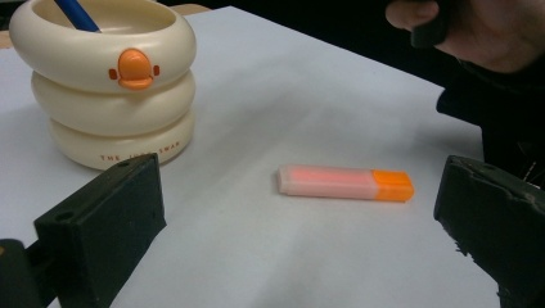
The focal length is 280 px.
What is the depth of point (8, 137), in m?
0.209
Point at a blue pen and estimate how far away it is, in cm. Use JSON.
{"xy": [76, 14], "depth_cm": 17.5}
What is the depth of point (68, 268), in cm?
5.7
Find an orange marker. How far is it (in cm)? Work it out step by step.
Position in the image: (311, 181)
Edge pixels: (277, 178), (411, 186)
Size in the image = sqrt((411 - 277)^2 + (186 - 178)^2) = 134 px
Physical size ≈ 11.3 cm
Distance = focal length * physical size / size in the image = 280 * 11.3 / 134 = 23.6 cm
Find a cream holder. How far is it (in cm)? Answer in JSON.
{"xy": [115, 80], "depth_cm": 15.2}
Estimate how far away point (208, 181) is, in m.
0.216
